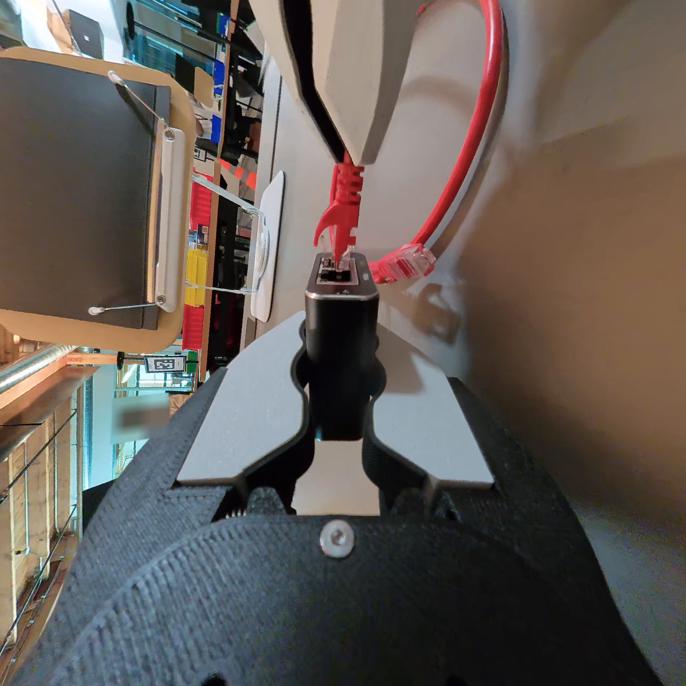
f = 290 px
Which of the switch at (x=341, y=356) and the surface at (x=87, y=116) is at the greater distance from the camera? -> The surface at (x=87, y=116) is farther.
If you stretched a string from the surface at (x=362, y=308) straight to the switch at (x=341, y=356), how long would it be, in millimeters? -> Close to 17 mm.
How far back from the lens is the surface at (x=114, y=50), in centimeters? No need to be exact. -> Its depth is about 465 cm.
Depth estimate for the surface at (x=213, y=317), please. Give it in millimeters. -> It's about 1781 mm away.
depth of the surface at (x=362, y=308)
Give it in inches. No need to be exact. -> 3 in.
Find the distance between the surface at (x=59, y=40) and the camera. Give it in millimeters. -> The surface at (x=59, y=40) sits about 4256 mm away.
